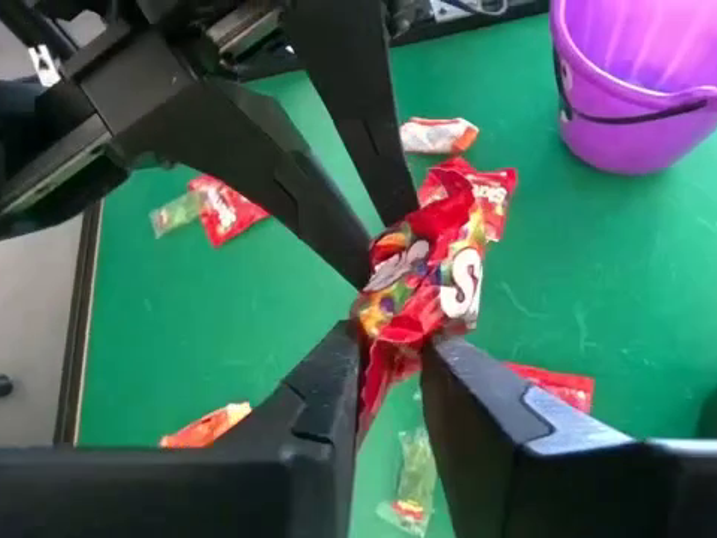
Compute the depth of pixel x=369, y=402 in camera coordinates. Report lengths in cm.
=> 9.9 cm
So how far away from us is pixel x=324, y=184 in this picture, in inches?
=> 4.6 in
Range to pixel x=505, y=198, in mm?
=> 438 mm
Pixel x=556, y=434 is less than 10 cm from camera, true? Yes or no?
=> yes
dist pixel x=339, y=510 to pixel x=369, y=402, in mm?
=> 31 mm
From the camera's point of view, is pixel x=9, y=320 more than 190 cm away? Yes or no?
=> no
